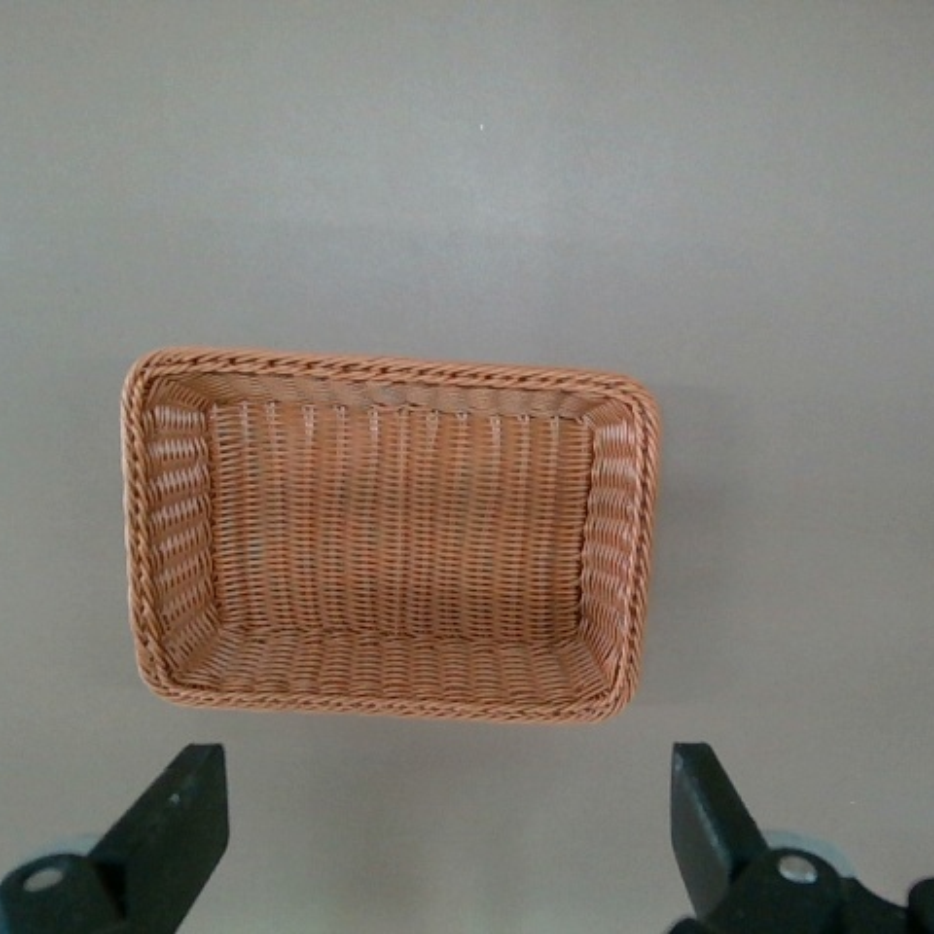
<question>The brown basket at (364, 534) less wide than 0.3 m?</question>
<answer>yes</answer>
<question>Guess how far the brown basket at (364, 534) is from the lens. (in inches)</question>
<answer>21.4</answer>
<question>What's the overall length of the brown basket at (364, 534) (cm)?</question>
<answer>33.6</answer>
